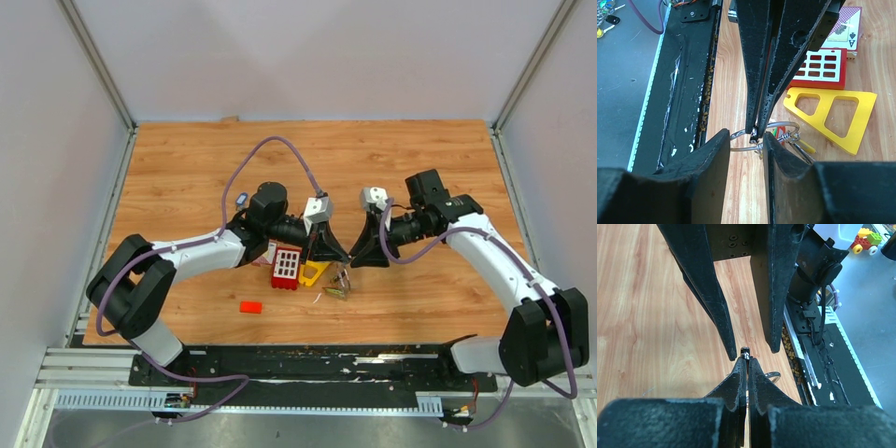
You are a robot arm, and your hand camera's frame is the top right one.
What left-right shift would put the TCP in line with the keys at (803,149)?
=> right 8 centimeters
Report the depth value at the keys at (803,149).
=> 30 centimeters
